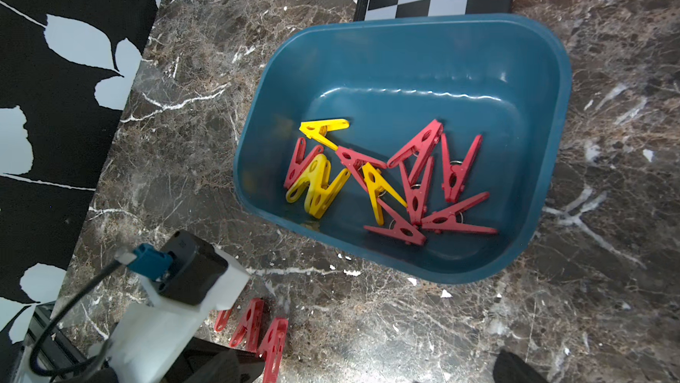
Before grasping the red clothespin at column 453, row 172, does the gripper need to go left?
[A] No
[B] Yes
A
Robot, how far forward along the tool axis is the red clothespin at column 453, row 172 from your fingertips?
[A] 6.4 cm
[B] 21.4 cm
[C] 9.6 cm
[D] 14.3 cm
D
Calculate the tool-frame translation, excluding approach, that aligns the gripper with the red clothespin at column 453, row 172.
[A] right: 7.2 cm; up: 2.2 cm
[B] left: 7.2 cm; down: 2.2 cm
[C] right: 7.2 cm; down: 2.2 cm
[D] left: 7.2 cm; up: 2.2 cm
A
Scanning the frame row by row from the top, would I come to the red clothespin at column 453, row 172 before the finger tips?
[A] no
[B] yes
B
